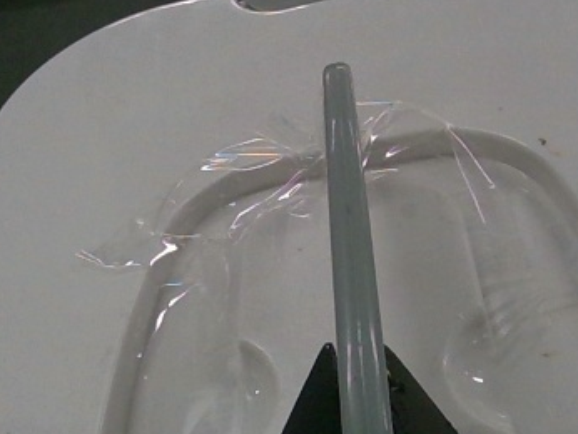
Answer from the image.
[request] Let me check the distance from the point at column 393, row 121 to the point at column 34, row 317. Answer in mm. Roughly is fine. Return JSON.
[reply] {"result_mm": 97}
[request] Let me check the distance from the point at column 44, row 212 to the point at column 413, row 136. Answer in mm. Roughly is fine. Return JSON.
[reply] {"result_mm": 95}
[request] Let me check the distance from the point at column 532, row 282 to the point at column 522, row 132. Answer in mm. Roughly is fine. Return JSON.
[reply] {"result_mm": 44}
